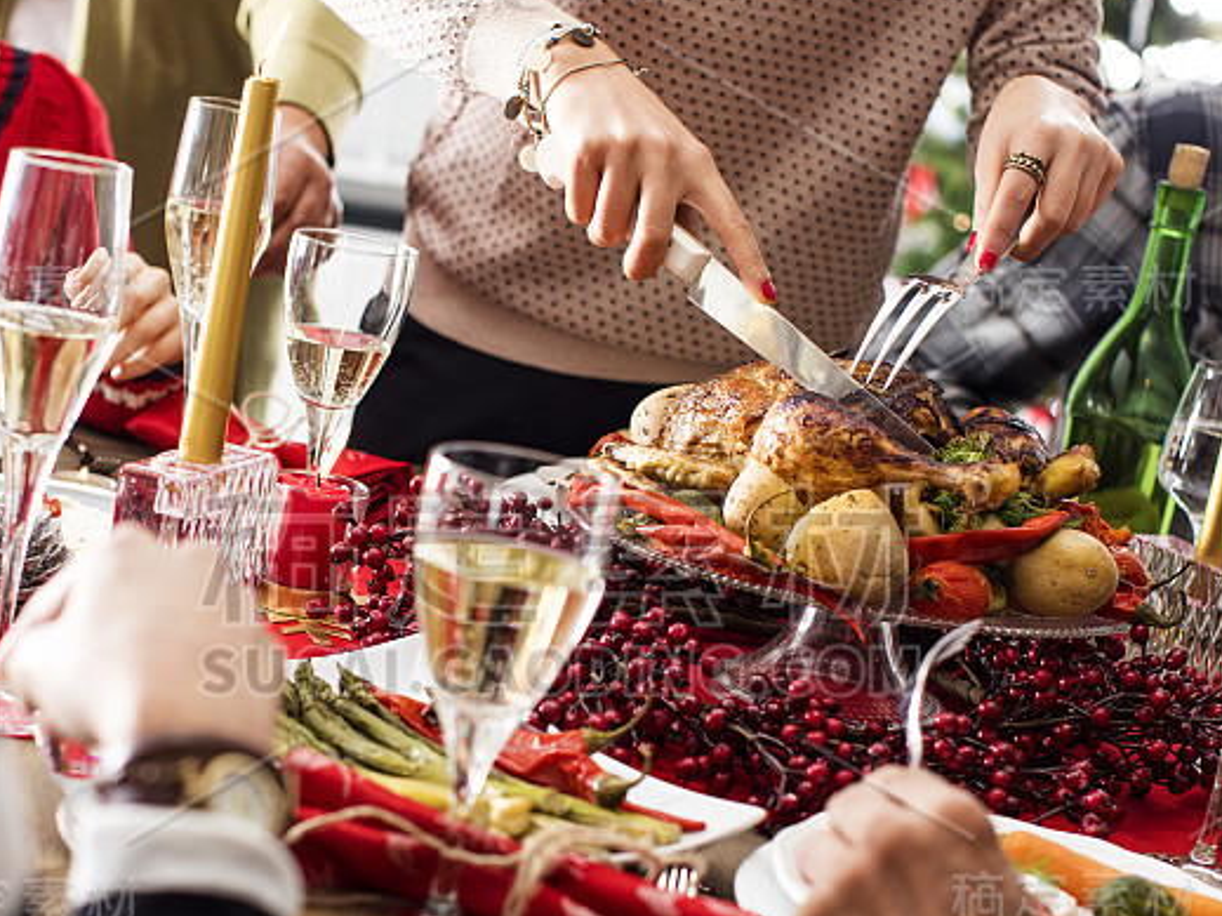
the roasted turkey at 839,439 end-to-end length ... 27.9cm
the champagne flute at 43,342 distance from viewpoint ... 110.7cm
